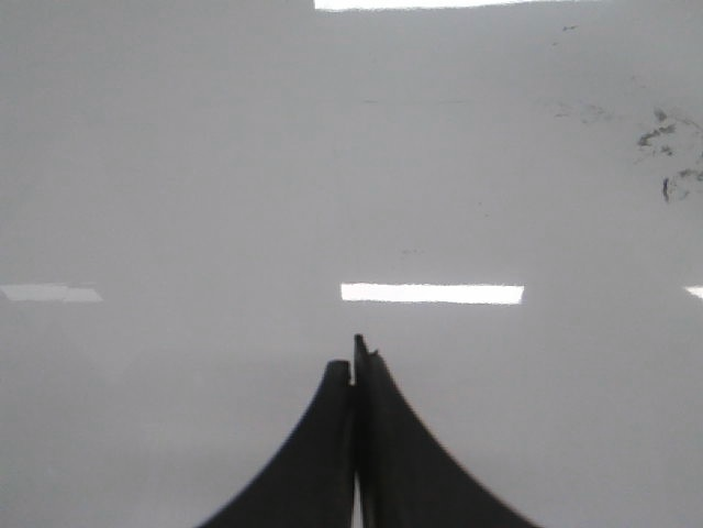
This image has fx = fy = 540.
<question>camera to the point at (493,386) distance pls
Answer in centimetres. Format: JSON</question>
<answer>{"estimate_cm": 30.9}</answer>
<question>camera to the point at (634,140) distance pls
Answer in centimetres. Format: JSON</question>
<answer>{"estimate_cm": 32.8}</answer>
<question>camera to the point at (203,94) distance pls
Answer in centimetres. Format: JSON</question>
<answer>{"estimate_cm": 35.4}</answer>
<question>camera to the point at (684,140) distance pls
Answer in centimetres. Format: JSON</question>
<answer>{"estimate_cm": 32.6}</answer>
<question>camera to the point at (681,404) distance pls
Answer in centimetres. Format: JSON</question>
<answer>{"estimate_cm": 29.6}</answer>
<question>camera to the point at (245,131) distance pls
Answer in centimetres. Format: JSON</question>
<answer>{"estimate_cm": 34.9}</answer>
